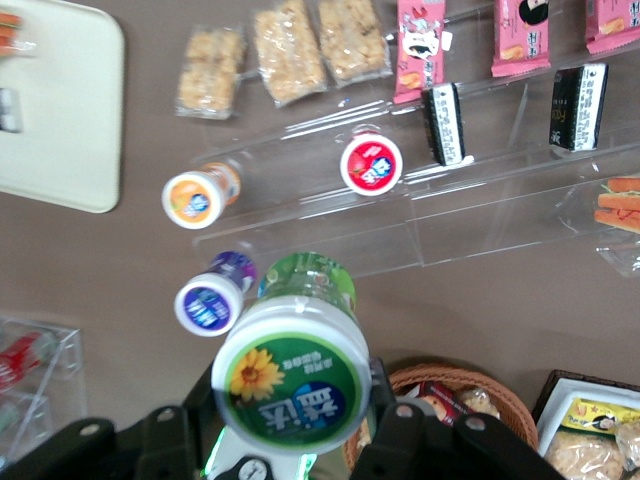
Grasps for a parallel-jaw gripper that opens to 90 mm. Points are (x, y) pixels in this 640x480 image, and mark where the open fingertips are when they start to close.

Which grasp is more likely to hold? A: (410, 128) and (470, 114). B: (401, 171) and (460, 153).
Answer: A

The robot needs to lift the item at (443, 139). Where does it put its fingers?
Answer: [[415, 130], [465, 118]]

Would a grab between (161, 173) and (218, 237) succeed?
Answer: Yes

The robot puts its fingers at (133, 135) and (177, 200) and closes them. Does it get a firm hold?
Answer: No

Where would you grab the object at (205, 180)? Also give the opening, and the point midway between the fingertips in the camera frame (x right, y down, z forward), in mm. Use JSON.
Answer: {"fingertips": [[182, 162], [222, 226]], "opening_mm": 77, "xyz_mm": [-126, -47, 399]}

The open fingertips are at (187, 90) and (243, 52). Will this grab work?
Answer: No

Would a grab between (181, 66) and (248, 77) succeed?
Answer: Yes

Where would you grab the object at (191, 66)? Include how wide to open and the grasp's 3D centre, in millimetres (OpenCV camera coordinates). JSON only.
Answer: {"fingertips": [[181, 68], [247, 77]], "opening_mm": 83, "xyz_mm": [-134, -205, 468]}

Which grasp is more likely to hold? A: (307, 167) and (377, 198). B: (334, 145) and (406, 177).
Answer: B

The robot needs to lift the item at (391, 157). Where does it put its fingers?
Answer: [[332, 171], [408, 151]]

